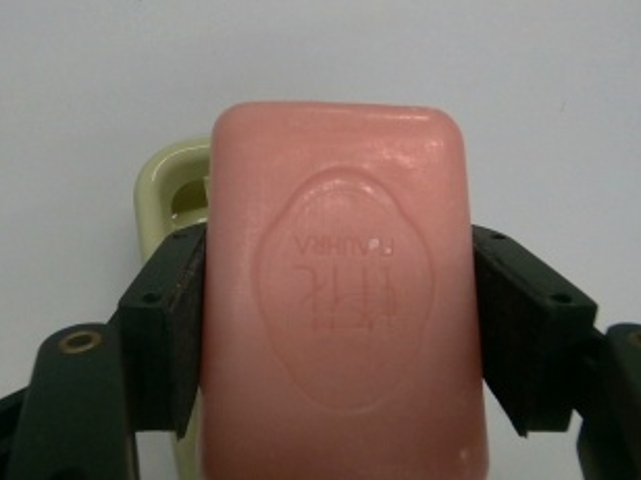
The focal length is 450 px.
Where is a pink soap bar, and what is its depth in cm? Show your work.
Pixel: (342, 358)
Edges: (207, 291), (473, 291)
Size in pixels = 473 - 207 = 266 px
Real size ≈ 4.4 cm
Depth = focal length * real size / size in pixels = 450 * 4.4 / 266 = 7.4 cm
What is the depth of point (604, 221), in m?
0.196
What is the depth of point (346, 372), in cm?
6.9
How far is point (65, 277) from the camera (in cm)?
16.8
